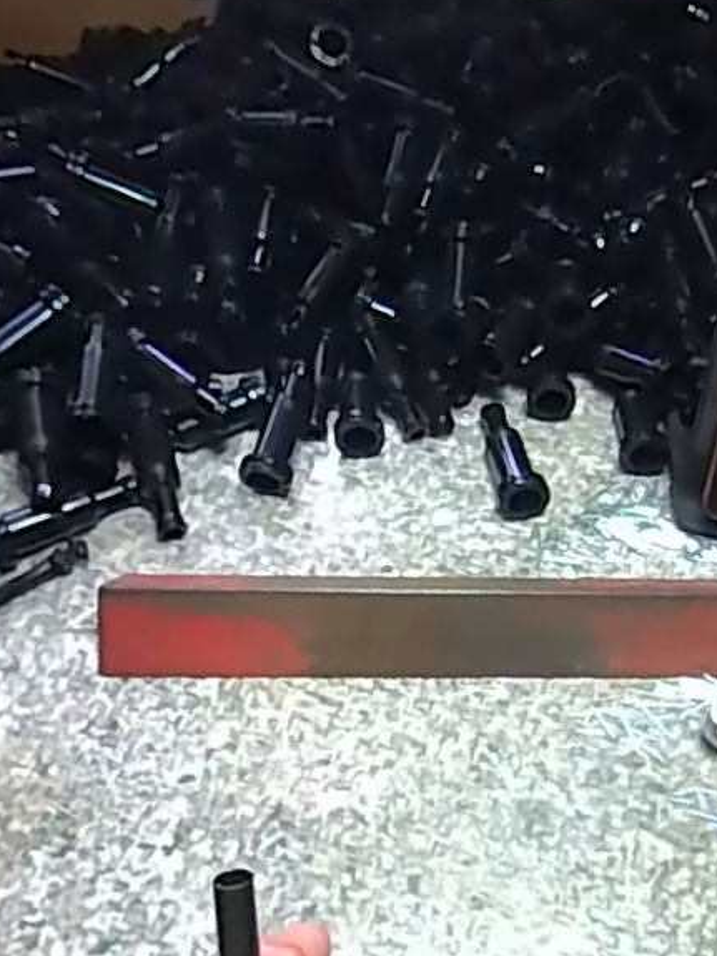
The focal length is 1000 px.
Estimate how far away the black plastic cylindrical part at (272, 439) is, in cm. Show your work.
Edge pixels: (298, 362), (264, 496)
Real span ≈ 6.5 cm
Span in pixels = √((298 - 264)² + (496 - 362)²) = 138 px
Depth = focal length · real span / span in pixels = 1000 · 6.5 / 138 = 47.1 cm
